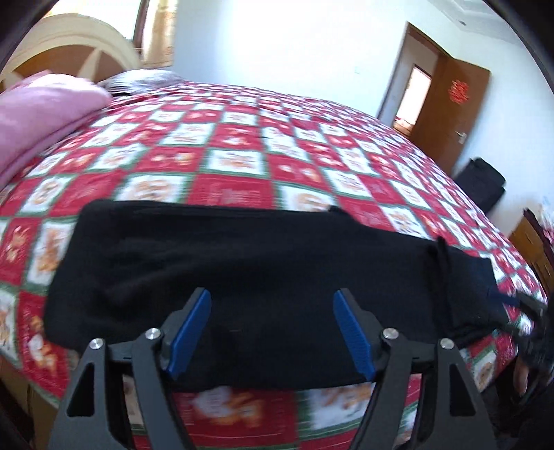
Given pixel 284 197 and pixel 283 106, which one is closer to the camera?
pixel 284 197

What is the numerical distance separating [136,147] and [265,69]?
2145 mm

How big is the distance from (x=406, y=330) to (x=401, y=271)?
0.215 feet

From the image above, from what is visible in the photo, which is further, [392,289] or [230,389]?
[392,289]

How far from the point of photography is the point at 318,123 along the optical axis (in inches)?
23.83

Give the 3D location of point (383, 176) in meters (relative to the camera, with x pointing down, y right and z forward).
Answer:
(-0.133, 0.251, 0.411)

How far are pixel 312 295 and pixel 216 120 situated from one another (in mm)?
445

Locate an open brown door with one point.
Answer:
[447,104]

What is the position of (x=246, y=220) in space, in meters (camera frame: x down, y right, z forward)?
(-0.013, -0.021, 0.183)

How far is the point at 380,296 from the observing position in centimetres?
17.1

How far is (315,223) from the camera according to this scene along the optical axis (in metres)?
0.20

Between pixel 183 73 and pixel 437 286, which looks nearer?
pixel 437 286

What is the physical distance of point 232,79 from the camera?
5.752 ft

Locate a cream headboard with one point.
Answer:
[79,45]

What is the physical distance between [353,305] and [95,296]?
0.16 meters

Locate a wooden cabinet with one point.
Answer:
(530, 249)

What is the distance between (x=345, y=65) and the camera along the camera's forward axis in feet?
5.44

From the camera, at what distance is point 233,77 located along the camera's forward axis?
1.74 metres

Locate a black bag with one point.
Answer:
(481,180)

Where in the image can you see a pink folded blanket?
(41, 114)

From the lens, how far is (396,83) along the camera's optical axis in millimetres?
2860

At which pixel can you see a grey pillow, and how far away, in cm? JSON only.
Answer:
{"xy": [145, 80], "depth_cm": 72.8}

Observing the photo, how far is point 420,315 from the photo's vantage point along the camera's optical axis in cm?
16.5
